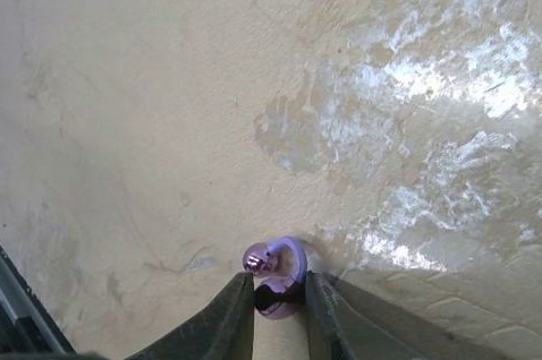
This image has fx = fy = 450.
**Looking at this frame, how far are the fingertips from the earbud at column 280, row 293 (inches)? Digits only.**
0.2

